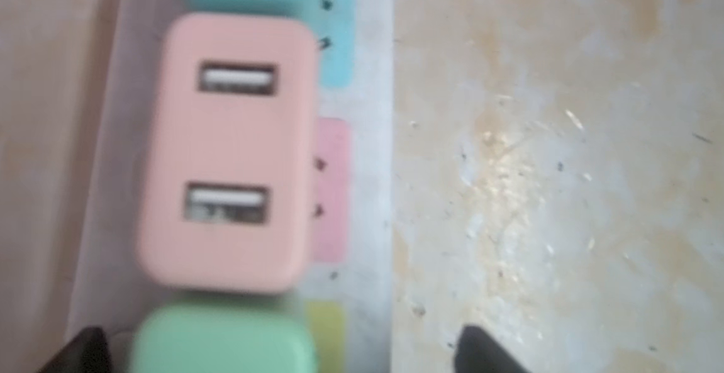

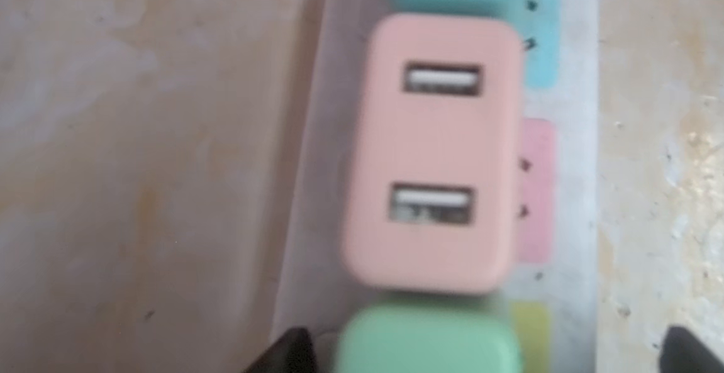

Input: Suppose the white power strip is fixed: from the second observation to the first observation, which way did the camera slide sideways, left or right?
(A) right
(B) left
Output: (A)
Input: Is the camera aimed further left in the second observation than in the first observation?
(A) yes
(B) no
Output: (A)
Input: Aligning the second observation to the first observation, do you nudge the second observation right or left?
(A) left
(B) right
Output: (A)
